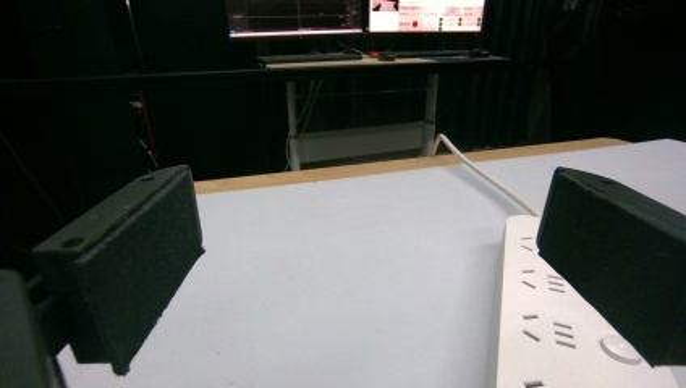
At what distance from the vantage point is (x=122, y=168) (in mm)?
1275

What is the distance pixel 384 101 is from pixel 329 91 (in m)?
0.360

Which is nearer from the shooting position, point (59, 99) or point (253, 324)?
point (253, 324)

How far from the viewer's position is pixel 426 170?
478 mm

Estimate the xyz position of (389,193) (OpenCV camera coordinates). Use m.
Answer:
(0.053, -0.001, 0.408)

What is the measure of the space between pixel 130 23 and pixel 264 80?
43.66 inches

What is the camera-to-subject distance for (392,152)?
2.024m

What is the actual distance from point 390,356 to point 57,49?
1.391 metres

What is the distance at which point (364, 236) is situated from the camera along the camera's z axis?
319 mm

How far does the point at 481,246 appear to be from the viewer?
299 mm

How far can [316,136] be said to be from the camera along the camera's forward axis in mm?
1834

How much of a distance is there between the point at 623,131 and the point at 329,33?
1.226 metres

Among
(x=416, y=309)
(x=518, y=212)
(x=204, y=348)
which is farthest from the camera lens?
(x=518, y=212)

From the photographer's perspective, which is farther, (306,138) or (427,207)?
(306,138)

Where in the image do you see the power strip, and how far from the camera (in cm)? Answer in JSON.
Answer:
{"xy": [557, 324], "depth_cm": 17.3}

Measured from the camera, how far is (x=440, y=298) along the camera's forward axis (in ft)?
0.788

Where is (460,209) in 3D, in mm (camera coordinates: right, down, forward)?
(122, 16, 365)

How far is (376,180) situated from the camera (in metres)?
0.449
